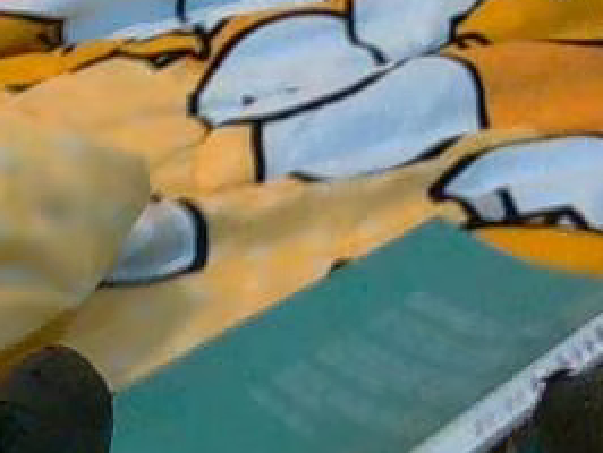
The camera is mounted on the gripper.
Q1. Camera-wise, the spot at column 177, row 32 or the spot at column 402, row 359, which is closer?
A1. The spot at column 402, row 359

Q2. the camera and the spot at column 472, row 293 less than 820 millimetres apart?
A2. Yes

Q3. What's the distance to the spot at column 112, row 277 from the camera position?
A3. 358 millimetres

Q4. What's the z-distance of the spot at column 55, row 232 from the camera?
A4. 304 millimetres

